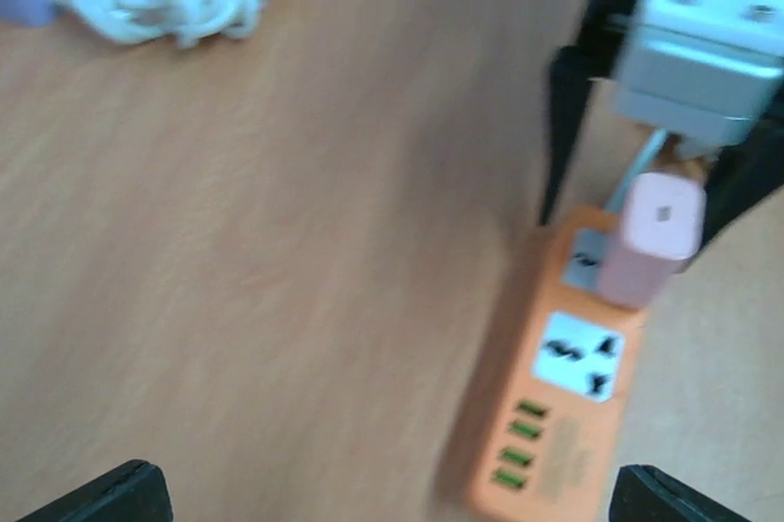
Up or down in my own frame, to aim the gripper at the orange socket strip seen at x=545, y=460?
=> down
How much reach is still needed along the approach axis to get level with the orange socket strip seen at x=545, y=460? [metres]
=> 0.093 metres
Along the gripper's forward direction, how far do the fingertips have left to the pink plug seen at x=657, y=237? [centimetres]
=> 12.6 centimetres
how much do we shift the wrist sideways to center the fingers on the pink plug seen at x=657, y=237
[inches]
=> right: 4.1 inches
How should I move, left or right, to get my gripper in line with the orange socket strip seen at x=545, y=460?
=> right
